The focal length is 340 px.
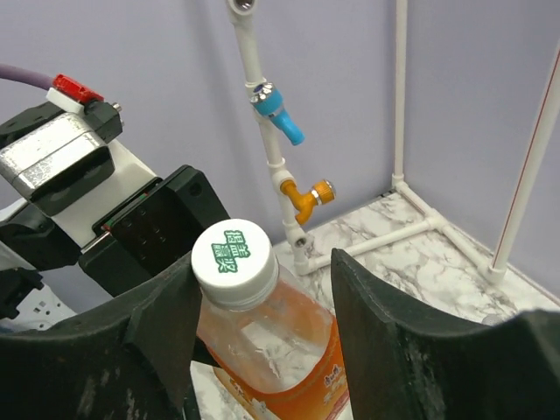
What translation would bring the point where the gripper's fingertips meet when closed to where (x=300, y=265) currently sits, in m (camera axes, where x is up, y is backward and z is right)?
(-0.104, -0.654, 0.048)

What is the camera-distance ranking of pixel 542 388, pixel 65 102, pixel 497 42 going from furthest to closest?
pixel 497 42, pixel 65 102, pixel 542 388

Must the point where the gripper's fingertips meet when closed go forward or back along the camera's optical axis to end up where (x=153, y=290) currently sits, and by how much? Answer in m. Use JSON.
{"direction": "back", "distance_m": 0.051}

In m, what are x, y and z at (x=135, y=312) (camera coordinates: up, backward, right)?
(-0.024, -0.083, -0.036)

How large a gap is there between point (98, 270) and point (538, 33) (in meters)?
0.653

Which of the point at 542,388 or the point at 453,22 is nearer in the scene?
the point at 542,388

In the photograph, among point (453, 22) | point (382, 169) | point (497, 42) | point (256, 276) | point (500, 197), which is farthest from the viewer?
point (382, 169)

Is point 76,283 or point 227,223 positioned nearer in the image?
point 227,223

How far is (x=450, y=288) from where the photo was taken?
73.6cm

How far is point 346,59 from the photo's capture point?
29.76 inches

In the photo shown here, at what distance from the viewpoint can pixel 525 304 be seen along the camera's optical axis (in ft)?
2.229

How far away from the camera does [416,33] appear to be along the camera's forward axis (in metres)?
0.723

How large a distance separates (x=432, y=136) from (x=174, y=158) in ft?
1.945

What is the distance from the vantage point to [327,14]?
684mm

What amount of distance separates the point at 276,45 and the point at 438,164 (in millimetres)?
474

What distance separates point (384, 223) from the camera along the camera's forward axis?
918mm

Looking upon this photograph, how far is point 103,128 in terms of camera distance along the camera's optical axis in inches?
6.69

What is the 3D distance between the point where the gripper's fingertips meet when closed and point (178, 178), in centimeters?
8.7

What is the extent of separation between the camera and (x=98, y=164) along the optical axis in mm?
171

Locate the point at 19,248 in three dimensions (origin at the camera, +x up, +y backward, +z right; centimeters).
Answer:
(-3.0, -28.7, -22.3)

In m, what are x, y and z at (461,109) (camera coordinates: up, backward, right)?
(0.211, -0.697, 0.367)

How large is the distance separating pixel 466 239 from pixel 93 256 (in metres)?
0.837

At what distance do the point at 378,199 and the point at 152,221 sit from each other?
2.875ft

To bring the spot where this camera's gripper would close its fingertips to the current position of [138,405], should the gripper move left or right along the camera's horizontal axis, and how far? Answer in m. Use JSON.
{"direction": "left", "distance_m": 0.028}

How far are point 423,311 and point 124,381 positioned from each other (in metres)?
0.068

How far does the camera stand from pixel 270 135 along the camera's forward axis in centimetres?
58.1

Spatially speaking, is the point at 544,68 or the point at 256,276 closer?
the point at 256,276
